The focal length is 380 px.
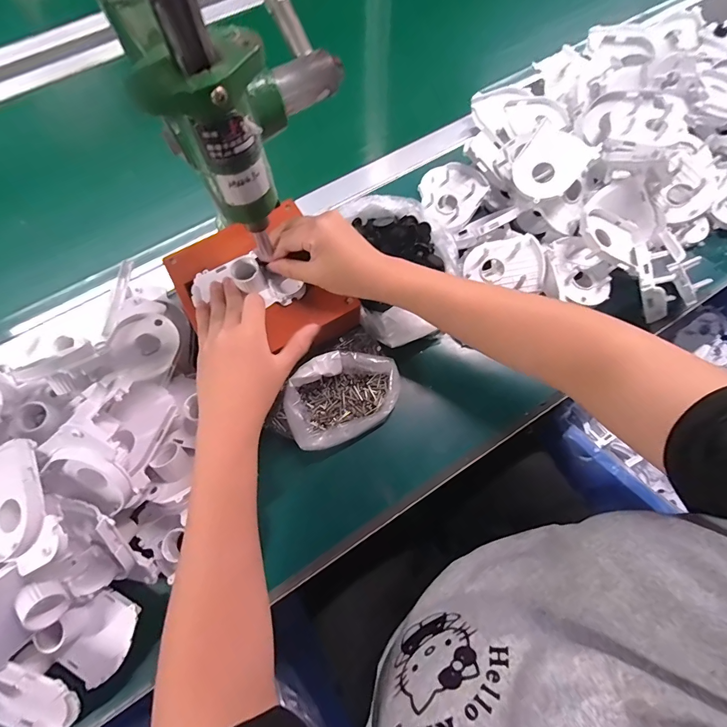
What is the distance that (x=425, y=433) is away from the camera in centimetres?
39.3

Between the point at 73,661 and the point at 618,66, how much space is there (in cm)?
89.6

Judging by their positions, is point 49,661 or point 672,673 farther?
point 49,661

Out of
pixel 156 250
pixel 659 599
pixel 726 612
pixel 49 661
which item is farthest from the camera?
pixel 156 250

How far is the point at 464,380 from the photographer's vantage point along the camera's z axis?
423mm

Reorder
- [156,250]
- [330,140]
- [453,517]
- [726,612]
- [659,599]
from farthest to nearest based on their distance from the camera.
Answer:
[330,140]
[453,517]
[156,250]
[659,599]
[726,612]

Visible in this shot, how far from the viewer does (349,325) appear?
1.330 feet

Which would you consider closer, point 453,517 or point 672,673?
point 672,673

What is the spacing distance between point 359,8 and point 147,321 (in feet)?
2.80

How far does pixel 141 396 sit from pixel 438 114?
3.131ft

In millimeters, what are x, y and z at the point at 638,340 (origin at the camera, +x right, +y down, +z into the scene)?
(211, -18, 291)

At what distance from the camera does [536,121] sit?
0.49 m

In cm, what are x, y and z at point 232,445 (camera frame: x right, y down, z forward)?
(-10.0, 6.3, 29.0)

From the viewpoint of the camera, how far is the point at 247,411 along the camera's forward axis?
0.30 m

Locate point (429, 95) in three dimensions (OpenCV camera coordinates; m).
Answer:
(0.160, -0.646, 0.915)

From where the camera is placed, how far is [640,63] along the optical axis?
509 millimetres

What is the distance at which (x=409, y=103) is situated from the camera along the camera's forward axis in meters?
0.93

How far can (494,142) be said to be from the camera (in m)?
0.48

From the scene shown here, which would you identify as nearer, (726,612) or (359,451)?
(726,612)

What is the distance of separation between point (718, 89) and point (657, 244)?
0.24 meters

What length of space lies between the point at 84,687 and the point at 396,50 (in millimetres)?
1147

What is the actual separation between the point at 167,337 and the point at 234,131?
0.23 meters

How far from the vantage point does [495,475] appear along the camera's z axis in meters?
0.54
